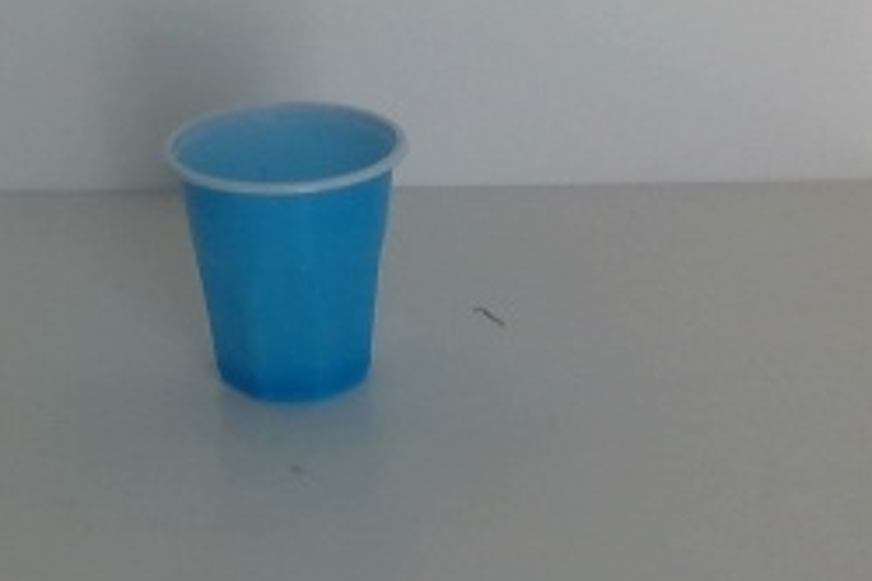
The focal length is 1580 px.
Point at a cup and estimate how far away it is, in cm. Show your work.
Location: (288, 162)
Endpoints: (285, 103), (285, 400)
Size in pixels = 400 - 103 = 297 px
Real size ≈ 9.3 cm
Depth = focal length · real size / size in pixels = 1580 · 9.3 / 297 = 49.5 cm
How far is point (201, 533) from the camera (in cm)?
42.6
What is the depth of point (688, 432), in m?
0.47
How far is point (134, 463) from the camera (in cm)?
46.0
